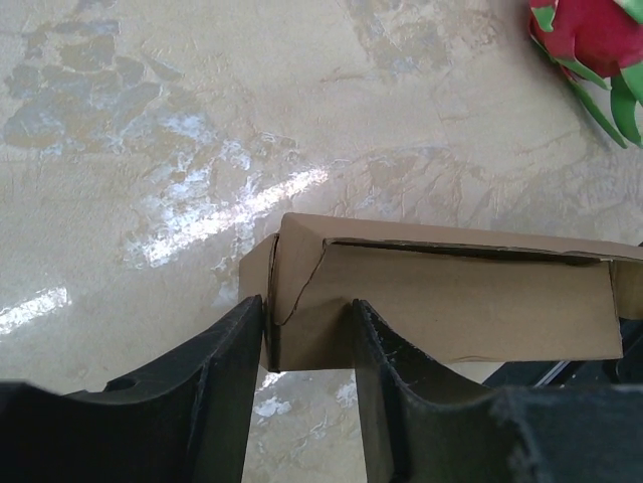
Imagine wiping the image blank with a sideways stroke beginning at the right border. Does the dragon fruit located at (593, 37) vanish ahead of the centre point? yes
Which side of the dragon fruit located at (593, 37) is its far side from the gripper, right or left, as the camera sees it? right
